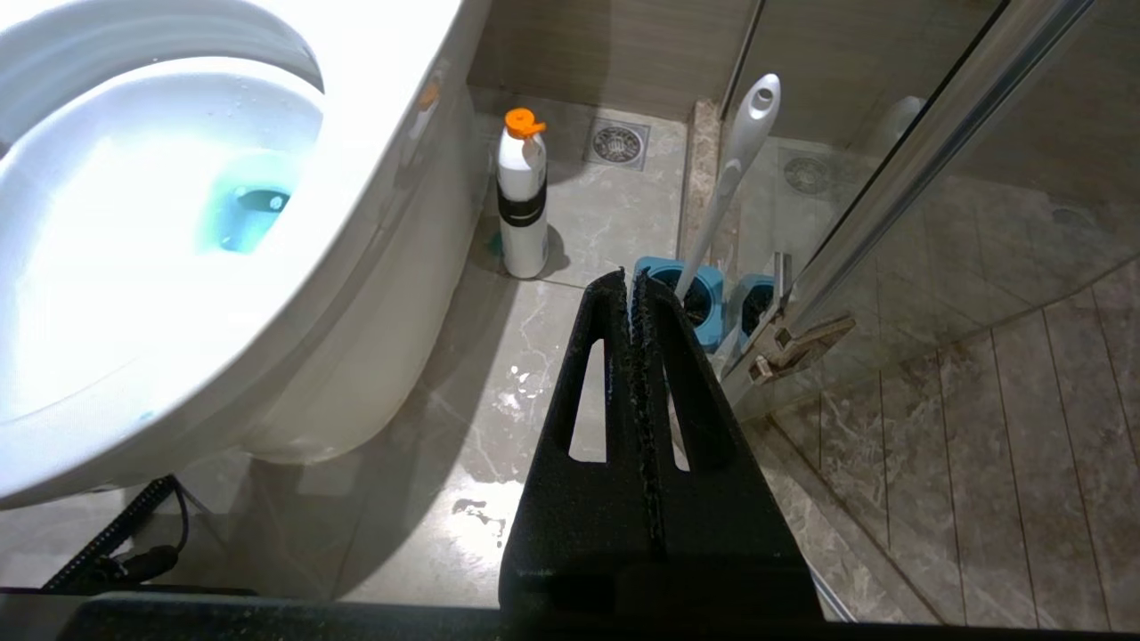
check: width of the white bottle seen at (522, 201) < 4 cm? Answer yes or no.
No
Camera distance of the white bottle seen at (522, 201)? Roughly is fine.
67 cm
